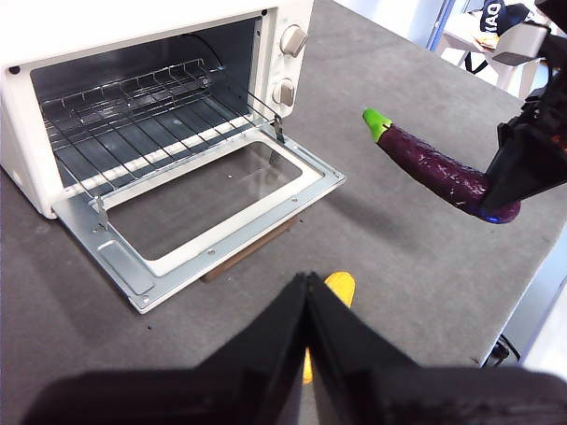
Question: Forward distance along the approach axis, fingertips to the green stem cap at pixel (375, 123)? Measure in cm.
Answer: 33.1 cm

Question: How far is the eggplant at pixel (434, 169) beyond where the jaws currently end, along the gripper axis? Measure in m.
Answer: 0.276 m

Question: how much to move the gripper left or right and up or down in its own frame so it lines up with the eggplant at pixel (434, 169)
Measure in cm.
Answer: 11.9 cm right / 4.0 cm down

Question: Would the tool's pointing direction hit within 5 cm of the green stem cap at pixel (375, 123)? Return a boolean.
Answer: false

